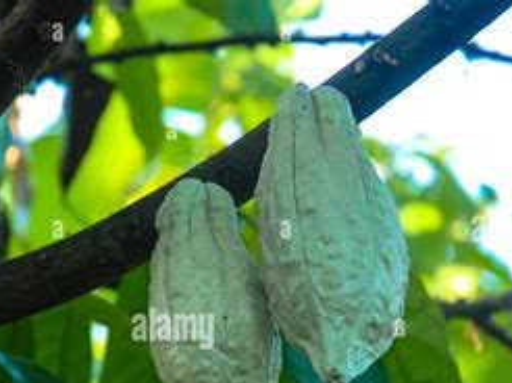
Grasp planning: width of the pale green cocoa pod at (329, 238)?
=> 0.2 ft
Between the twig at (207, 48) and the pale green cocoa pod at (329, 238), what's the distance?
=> 2.9 ft
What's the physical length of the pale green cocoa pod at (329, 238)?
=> 0.5 ft
